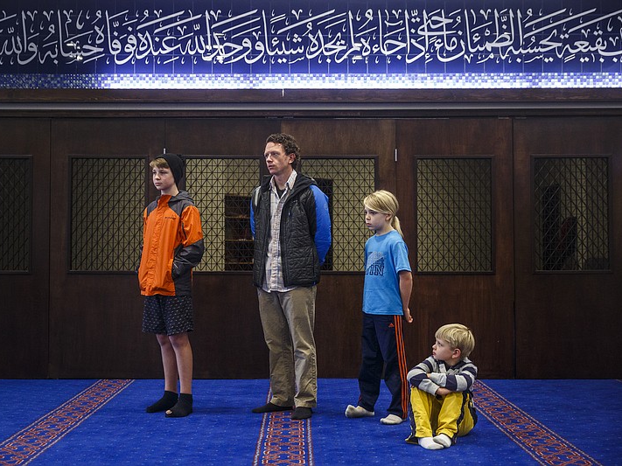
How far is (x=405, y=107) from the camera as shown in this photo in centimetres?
500

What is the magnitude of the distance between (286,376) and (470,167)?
2.16 m

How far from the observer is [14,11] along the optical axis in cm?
508

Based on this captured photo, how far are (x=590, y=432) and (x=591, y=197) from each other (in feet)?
7.07

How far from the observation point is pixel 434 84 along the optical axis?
509 centimetres

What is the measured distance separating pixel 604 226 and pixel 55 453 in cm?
394

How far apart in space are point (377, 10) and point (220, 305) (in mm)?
2421

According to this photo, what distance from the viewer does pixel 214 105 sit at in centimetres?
496

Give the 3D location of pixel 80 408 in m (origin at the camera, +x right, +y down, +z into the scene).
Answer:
(-1.29, 0.98, 3.92)

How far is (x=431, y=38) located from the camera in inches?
202

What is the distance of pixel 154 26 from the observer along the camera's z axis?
200 inches

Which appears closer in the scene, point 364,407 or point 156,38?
point 364,407

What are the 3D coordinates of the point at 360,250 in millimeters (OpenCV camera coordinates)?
(356, 125, 5060)

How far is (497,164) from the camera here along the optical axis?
16.6 ft

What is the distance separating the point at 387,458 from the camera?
295cm

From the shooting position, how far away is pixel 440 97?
494cm

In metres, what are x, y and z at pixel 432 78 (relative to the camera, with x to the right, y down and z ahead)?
(0.87, -1.11, 5.09)

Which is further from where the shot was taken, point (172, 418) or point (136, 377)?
point (136, 377)

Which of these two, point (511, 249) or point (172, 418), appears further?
point (511, 249)

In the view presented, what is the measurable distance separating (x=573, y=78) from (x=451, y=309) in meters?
1.88

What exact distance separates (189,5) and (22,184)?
176cm
